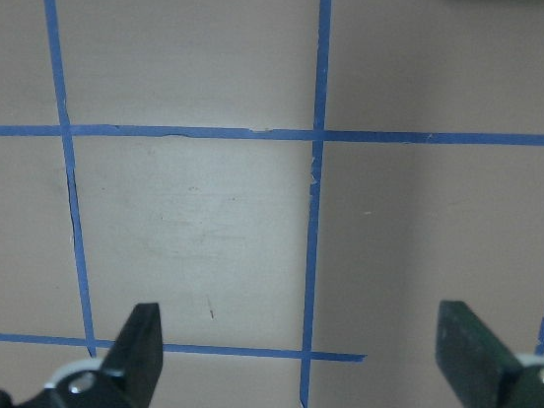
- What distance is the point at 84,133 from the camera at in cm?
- about 43.7 cm
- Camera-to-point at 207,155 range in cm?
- about 43.6 cm
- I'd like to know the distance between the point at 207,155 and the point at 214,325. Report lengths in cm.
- about 18.5 cm
